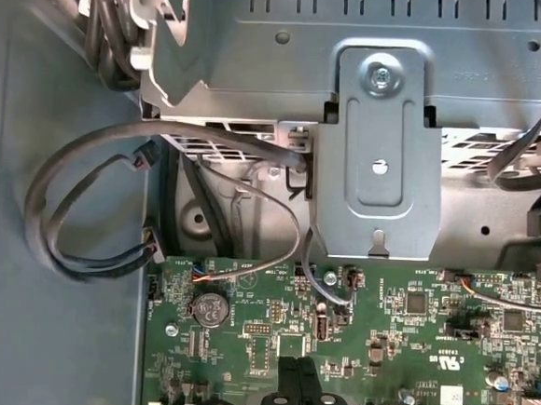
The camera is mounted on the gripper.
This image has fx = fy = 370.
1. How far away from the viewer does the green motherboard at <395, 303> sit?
8.6 inches
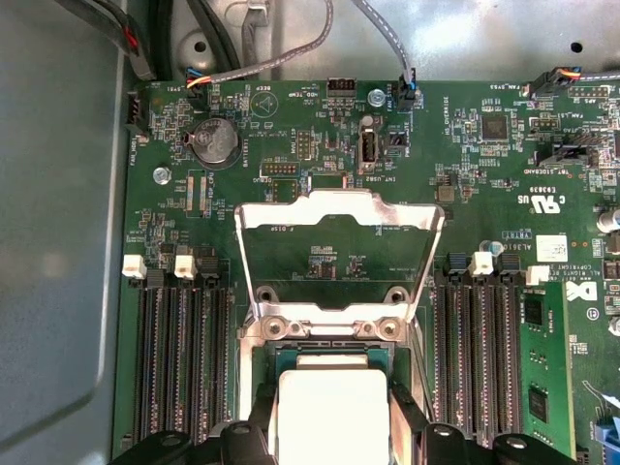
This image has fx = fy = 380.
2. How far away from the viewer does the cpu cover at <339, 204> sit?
4.3 inches
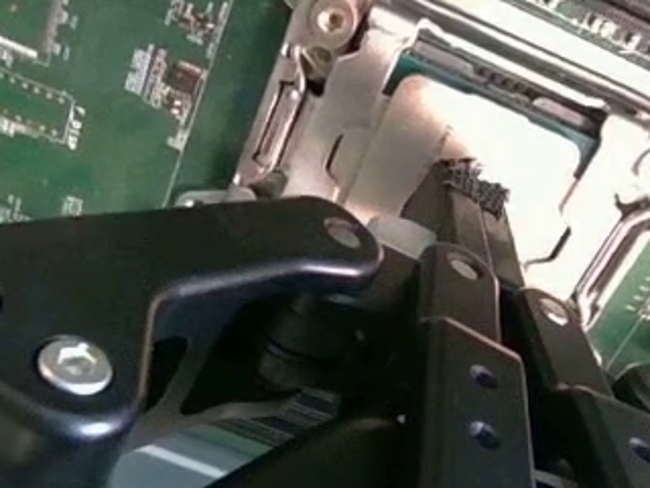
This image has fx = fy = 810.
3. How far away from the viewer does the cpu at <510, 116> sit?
5.9 inches
